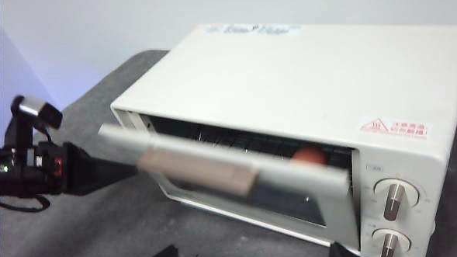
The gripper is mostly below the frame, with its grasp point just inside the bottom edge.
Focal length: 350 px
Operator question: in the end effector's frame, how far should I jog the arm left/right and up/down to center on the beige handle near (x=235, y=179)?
It's 1.7 cm left and 5.1 cm down in the gripper's frame.
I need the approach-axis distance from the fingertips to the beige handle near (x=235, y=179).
19.1 cm forward.
